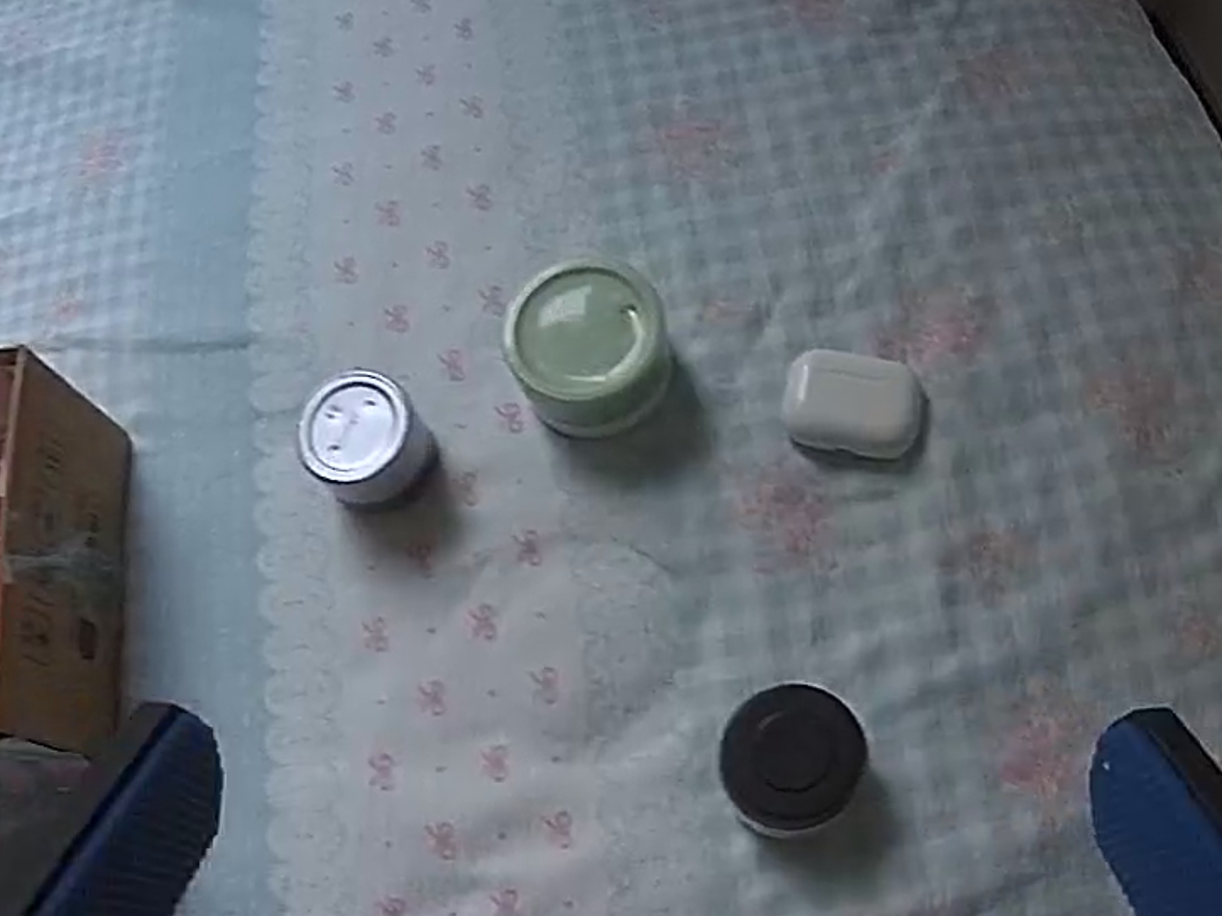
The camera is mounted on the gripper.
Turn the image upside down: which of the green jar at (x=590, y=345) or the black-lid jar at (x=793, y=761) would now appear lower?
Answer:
the green jar
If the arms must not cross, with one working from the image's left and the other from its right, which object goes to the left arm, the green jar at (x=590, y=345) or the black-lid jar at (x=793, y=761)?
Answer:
the green jar
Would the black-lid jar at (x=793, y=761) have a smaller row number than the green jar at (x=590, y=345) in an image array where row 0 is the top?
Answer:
no
